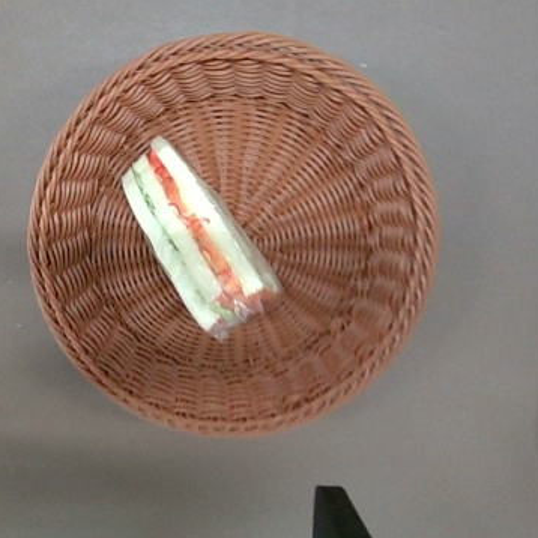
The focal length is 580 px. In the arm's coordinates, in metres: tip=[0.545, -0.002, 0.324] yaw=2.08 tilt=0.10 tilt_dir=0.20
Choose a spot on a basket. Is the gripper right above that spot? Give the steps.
Basket: pixel (352, 164)
Going straight down, the gripper lands at: (185, 267)
Gap right in the image ≈ 0.127 m
Gap up in the image ≈ 0.082 m
Image right, in the arm's axes = (cos(yaw), sin(yaw)) = (cos(2.08), sin(2.08)) = (-0.487, 0.873)
Image up, in the arm's axes = (-sin(yaw), cos(yaw)) = (-0.873, -0.487)
Move = gap right · image right + gap up · image up = 0.127 · (-0.487, 0.873) + 0.082 · (-0.873, -0.487) = (-0.133, 0.071) m
Goal = tip + move = (0.545, -0.002) + (-0.133, 0.071) = (0.412, 0.069) m
Distance to move = √((-0.133)² + 0.071²) = 0.151 m
Lined up (within 0.02 m)? 0.151 ≥ 0.02, so no
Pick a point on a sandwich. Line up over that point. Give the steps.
Sandwich: pixel (197, 239)
Going straight down, the gripper lands at: (185, 267)
Gap right in the image ≈ 0.012 m
Gap up in the image ≈ 0.038 m
Image right, in the arm's axes = (cos(yaw), sin(yaw)) = (cos(2.08), sin(2.08)) = (-0.487, 0.873)
Image up, in the arm's axes = (-sin(yaw), cos(yaw)) = (-0.873, -0.487)
Move = gap right · image right + gap up · image up = 0.012 · (-0.487, 0.873) + 0.038 · (-0.873, -0.487) = (-0.039, -0.008) m
Goal = tip + move = (0.545, -0.002) + (-0.039, -0.008) = (0.506, -0.010) m
Distance to move = √((-0.039)² + (-0.008)²) = 0.040 m
Lined up before moving (within 0.02 m)? 0.040 ≥ 0.02, so no
